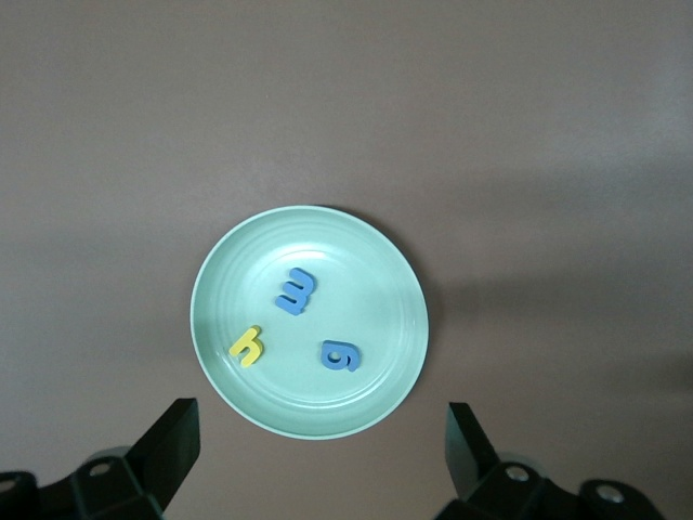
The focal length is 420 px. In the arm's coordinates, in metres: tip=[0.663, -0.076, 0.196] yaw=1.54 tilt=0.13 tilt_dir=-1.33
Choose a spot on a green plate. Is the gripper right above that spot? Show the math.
Green plate: pixel (366, 303)
Where the gripper would land: (365, 309)
Error right in the picture ≈ 0.001 m
Error up in the picture ≈ 0.005 m
Picture right, in the arm's axes = (cos(yaw), sin(yaw)) = (cos(1.54), sin(1.54)) = (0.031, 1.000)
Picture up, in the arm's axes = (-sin(yaw), cos(yaw)) = (-1.000, 0.031)
Move = error right × picture right + error up × picture up = 0.001 × (0.031, 1.000) + 0.005 × (-1.000, 0.031) = (-0.005, 0.001) m
Target = tip + move = (0.663, -0.076) + (-0.005, 0.001) = (0.658, -0.075) m
Length of the move = √((-0.005)² + 0.001²) = 0.005 m
Lined up (within 0.02 m)? 0.005 < 0.02, so yes
